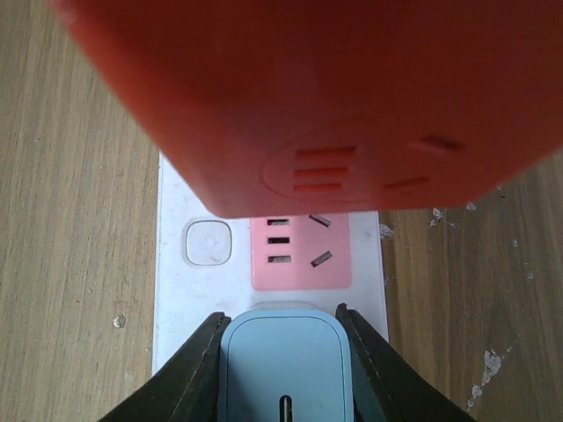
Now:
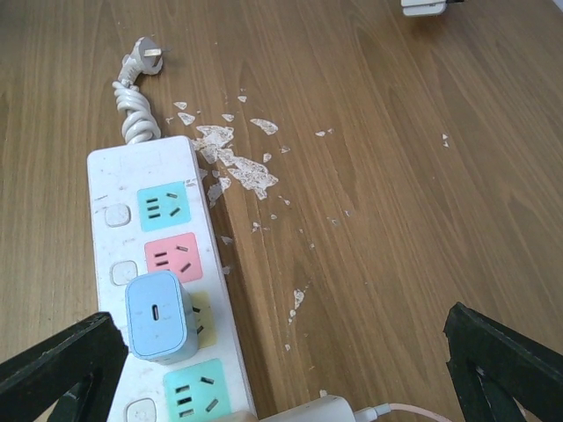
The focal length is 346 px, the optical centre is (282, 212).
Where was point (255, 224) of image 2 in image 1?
[437, 214]
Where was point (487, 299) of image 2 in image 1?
out of view
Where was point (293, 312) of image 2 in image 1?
[477, 390]
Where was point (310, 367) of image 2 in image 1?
out of view
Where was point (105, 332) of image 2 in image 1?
on the gripper
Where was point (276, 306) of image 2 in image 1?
[451, 372]
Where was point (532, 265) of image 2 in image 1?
out of view
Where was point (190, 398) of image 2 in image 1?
out of view
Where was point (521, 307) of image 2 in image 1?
out of view
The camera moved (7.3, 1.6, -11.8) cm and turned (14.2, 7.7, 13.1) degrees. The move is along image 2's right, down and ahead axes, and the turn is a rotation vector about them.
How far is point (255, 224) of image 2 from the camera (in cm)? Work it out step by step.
Same point in image 1: (437, 214)
Lens distortion: small
Without the rotation = (437, 214) rotated by (-14.2, -7.7, -13.1) degrees = (393, 269)
Disparity in x = 393 - 255 = 138 px
Pixels from centre = 393 - 282 = 111 px
Depth = (focal length * move right - pixels from centre * move ahead) / disparity = (346 * 7.3 - 111 * (-11.8)) / 138 = (2525.8 - (-1309.8)) / 138 = 3835.6 / 138 = 27.8 cm
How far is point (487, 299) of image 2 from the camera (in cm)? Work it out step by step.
Same point in image 1: out of view, so can't triangulate
Depth: about 26.6 cm
